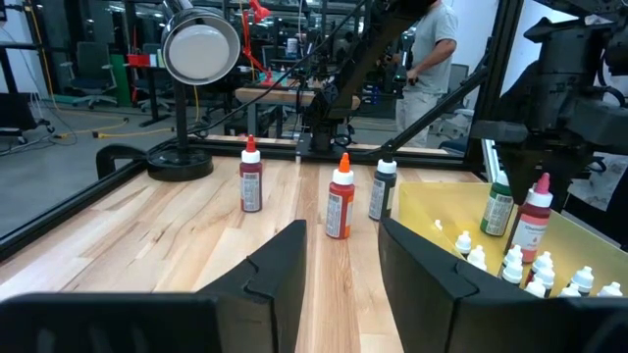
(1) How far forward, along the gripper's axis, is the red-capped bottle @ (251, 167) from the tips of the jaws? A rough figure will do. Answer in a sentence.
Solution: That'd be 36 cm.
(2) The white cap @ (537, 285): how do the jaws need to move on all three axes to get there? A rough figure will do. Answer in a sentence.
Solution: Move the gripper 21 cm right, 15 cm down and 17 cm forward.
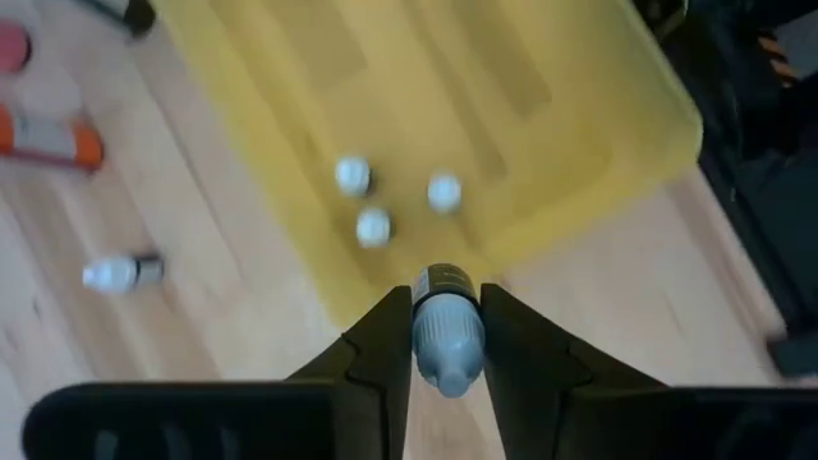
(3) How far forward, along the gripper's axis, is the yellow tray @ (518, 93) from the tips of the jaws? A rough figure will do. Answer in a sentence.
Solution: That'd be 17 cm.
